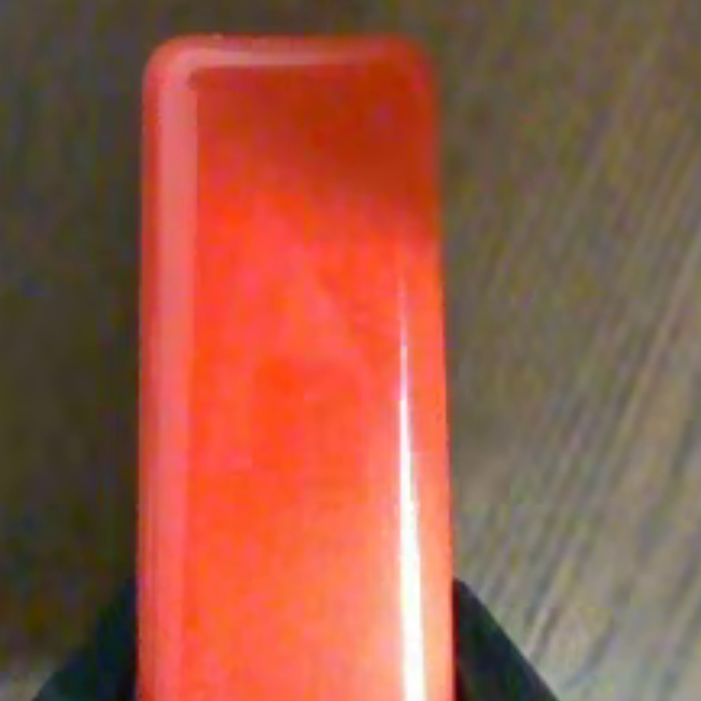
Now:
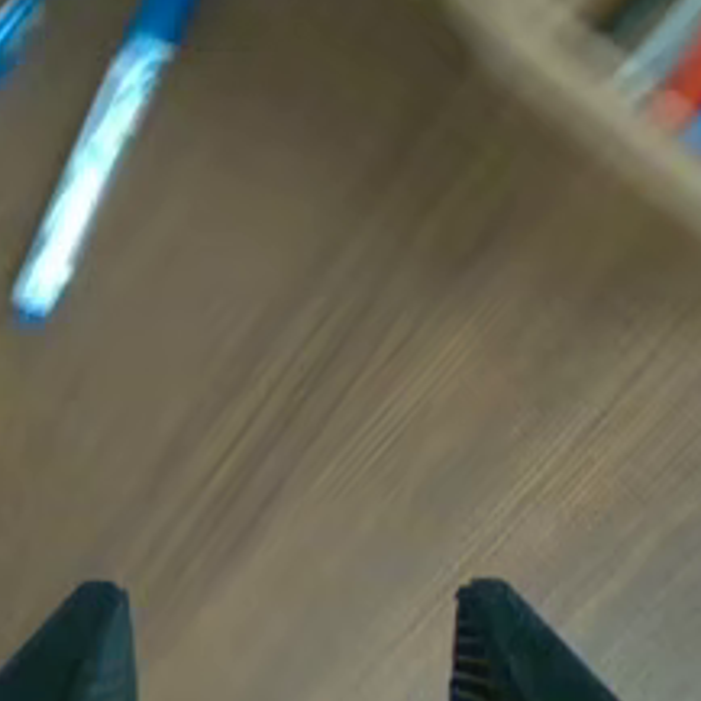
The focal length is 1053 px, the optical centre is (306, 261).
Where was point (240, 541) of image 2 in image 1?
out of view
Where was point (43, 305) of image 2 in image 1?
out of view
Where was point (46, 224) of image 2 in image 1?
out of view
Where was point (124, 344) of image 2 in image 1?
out of view
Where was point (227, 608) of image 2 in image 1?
out of view
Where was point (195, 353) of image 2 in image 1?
out of view
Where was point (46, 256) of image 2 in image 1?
out of view
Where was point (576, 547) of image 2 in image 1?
out of view
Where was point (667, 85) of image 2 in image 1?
out of view
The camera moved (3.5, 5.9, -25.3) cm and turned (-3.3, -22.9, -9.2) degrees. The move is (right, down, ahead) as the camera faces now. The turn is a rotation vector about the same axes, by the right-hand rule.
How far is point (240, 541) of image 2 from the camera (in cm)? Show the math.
Same point in image 1: out of view, so can't triangulate
Estimated depth ≈ 36.1 cm
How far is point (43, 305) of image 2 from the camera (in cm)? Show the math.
Same point in image 1: out of view, so can't triangulate
Estimated depth ≈ 37.1 cm
